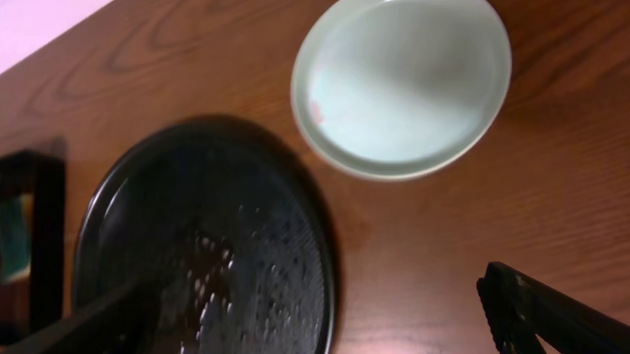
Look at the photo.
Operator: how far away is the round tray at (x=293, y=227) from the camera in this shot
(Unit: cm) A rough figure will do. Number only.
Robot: 33
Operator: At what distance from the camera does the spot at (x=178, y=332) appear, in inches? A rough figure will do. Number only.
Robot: 15
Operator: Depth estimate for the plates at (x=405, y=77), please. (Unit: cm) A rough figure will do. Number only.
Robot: 30
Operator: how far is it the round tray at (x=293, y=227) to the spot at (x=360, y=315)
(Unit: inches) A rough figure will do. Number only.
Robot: 4
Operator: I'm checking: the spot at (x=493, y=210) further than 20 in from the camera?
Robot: no
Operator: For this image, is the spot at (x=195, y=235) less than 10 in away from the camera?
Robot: no
